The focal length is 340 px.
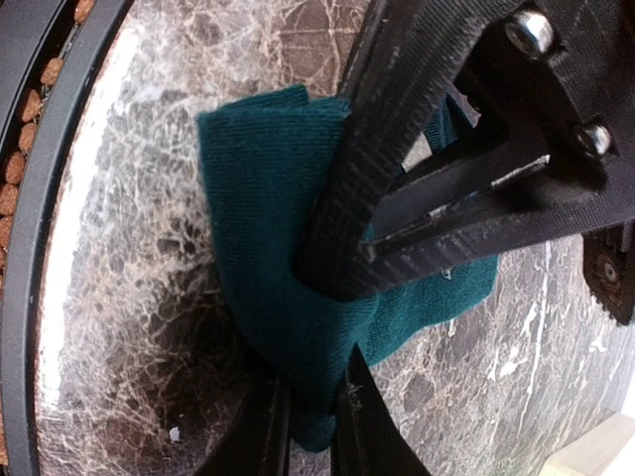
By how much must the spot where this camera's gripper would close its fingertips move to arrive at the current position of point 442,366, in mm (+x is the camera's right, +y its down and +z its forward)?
(53, 21, 42)

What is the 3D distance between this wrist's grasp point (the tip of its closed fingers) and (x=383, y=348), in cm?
3.5

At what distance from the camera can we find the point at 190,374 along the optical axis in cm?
8.3

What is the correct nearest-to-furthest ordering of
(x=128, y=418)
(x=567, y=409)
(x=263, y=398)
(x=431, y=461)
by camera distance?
(x=263, y=398)
(x=128, y=418)
(x=431, y=461)
(x=567, y=409)

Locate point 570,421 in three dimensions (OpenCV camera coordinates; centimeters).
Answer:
(23.3, 16.3, 20.9)

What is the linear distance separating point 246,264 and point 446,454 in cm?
14.2

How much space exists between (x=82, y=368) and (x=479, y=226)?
98 millimetres

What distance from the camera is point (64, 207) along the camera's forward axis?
68 millimetres

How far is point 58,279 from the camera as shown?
0.223 feet

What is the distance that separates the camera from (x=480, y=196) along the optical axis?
0.202 ft

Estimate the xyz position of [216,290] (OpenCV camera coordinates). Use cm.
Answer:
(-2.3, 1.3, 8.5)

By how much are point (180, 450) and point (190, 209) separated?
0.231 ft

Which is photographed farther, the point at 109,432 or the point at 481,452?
the point at 481,452

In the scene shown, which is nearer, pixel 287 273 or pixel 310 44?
pixel 287 273

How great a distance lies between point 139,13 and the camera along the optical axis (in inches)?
2.78

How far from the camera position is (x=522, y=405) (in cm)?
15.8

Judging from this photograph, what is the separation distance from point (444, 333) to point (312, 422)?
0.234 feet

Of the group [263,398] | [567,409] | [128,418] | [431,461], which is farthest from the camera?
[567,409]

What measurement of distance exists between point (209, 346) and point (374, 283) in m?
0.049

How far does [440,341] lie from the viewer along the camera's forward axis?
12.0 centimetres

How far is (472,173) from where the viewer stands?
0.249 feet

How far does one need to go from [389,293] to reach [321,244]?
47 millimetres

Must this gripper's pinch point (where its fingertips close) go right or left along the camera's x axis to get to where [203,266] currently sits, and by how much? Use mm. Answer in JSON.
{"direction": "left", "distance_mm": 27}

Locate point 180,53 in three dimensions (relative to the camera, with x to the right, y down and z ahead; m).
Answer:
(-0.034, -0.049, 0.077)

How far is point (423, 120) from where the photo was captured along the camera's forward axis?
0.152 ft

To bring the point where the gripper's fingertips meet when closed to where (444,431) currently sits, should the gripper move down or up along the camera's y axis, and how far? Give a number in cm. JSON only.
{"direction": "down", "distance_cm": 5.7}
